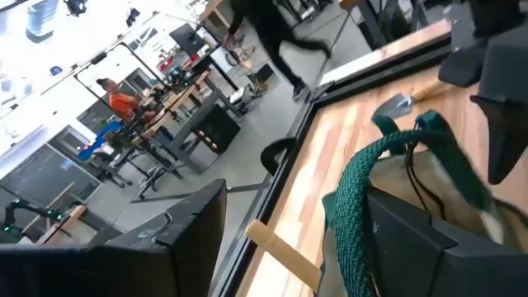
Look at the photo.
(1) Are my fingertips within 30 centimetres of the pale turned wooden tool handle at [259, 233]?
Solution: yes
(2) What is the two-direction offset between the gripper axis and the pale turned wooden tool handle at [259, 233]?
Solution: 1.6 centimetres left and 8.8 centimetres down
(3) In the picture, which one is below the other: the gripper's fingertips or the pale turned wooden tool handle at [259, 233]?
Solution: the pale turned wooden tool handle at [259, 233]
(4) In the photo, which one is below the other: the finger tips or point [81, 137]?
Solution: the finger tips
